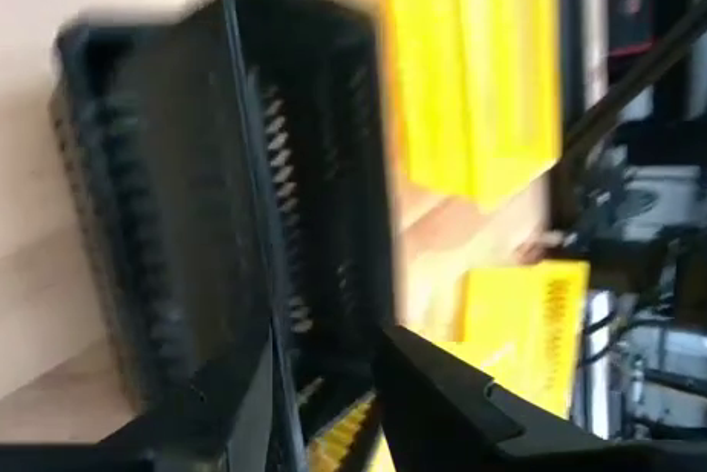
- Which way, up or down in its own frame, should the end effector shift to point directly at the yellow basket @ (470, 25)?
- Up.
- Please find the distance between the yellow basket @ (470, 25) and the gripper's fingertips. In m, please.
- Around 0.212m.
